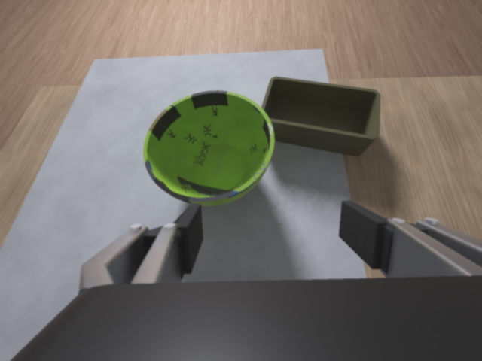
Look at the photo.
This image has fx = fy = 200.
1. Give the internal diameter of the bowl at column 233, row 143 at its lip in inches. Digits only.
4.6
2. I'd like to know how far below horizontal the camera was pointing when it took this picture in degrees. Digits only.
66
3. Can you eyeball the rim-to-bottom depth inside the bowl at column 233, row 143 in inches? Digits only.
2.2
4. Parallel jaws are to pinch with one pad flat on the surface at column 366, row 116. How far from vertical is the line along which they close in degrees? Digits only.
88
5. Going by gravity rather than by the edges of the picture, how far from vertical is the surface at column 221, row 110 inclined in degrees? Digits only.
17
